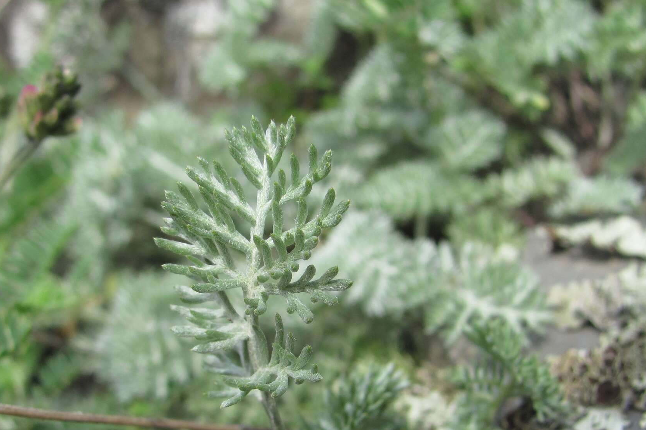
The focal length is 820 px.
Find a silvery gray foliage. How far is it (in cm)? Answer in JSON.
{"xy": [257, 258], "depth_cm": 10.6}
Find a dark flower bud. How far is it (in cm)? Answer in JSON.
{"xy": [50, 106], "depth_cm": 14.2}
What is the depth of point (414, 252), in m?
0.163
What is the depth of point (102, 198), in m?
0.199
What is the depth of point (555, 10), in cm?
18.2
